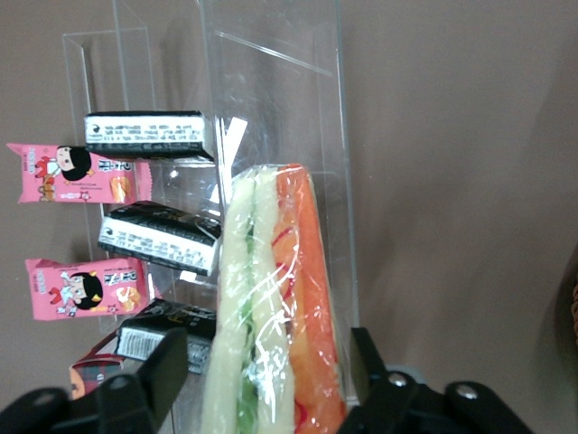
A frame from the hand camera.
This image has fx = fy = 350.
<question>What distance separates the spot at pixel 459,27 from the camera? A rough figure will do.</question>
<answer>33 cm</answer>
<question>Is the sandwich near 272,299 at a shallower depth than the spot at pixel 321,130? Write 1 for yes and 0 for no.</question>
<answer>1</answer>
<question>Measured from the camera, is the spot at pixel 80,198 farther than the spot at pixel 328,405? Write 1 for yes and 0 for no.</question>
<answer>1</answer>
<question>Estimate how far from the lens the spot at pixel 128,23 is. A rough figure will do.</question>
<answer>34 cm</answer>
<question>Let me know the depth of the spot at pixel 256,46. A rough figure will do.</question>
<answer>34 cm</answer>
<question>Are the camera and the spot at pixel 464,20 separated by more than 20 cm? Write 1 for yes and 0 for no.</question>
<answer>1</answer>
